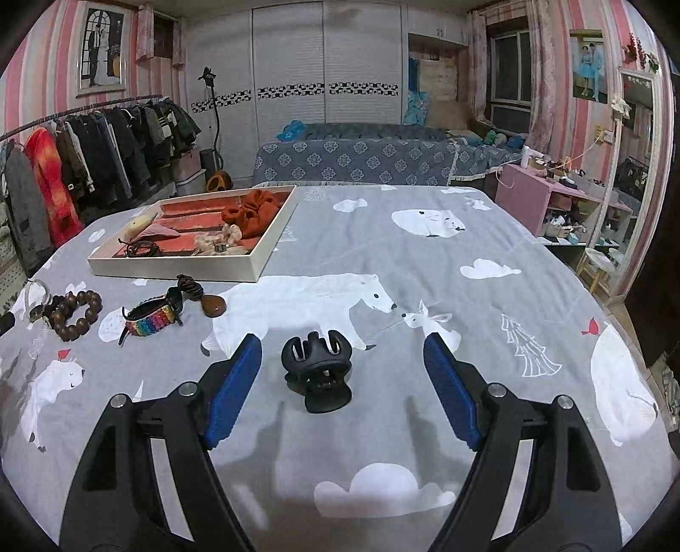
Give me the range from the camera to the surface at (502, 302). 227 mm
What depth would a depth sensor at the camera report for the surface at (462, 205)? 431 mm
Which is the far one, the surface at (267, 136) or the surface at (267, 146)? the surface at (267, 136)
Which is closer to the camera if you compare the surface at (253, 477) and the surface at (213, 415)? the surface at (213, 415)
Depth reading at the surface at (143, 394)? 152 mm
